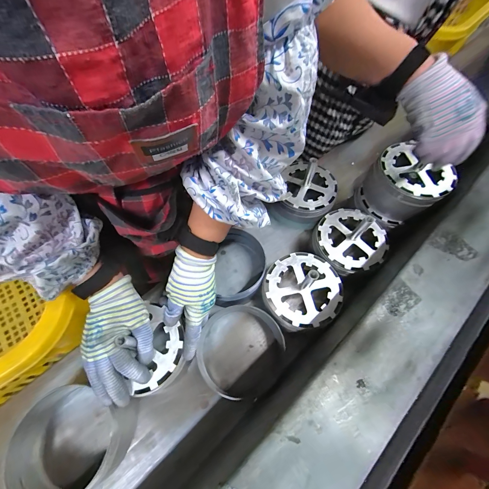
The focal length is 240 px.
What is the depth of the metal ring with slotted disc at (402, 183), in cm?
45.7
